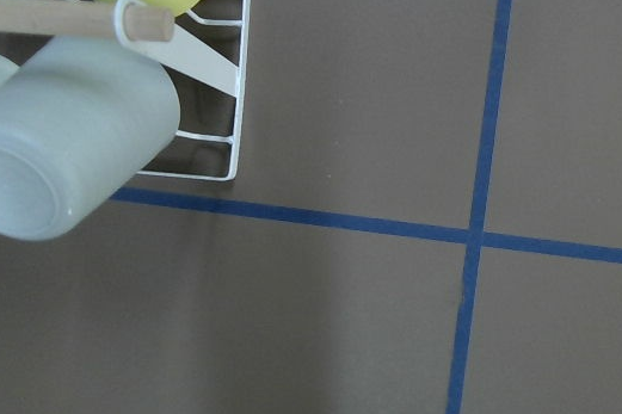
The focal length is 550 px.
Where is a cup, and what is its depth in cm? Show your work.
Position in the image: (88, 109)
Edges: (12, 76), (114, 191)
Span in the image = √((114 − 12)² + (191 − 76)²) = 154 px
Real span ≈ 6.5 cm
Depth = focal length × real span ÷ span in the image = 550 × 6.5 ÷ 154 = 23.2 cm
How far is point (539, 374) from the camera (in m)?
0.368
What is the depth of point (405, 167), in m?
0.373
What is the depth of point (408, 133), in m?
0.373
